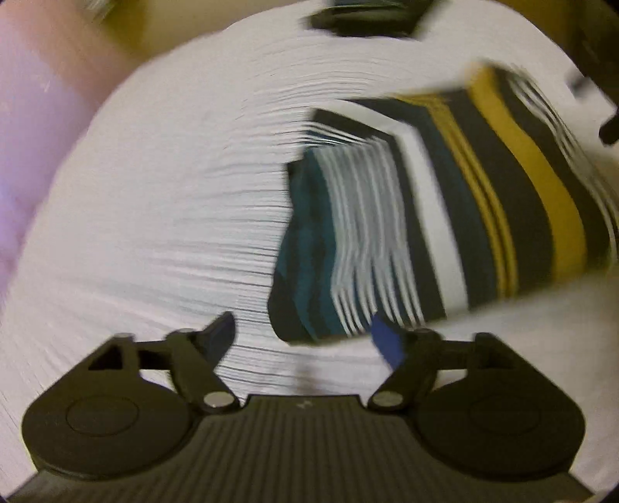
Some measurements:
Give me the depth of point x=139, y=424.

5.0cm.

What is the true 3D distance from point x=377, y=491 to point x=253, y=21?

Straight line: 100.6cm.

Which of point x=253, y=21 and point x=98, y=61 is at the greater distance from the camera?

Probably point x=98, y=61.

Tell me the distance between the camera and point x=361, y=451.

5.0cm or so.

how far away is point x=377, y=491 from the camera in this shot

It's 4.1cm away.

What's the distance between point x=137, y=442 and point x=361, y=451?

My estimate is 5.0cm.

